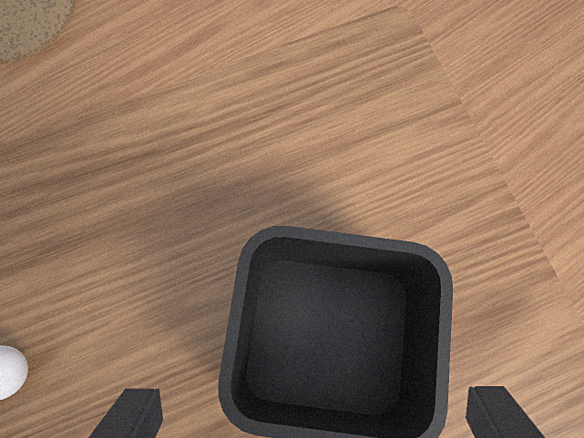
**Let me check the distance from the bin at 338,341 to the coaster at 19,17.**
~305 mm

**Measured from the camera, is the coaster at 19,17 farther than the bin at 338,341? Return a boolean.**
true

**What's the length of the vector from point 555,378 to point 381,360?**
~102 mm

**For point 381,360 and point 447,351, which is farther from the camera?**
point 381,360

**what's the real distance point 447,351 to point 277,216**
~131 mm

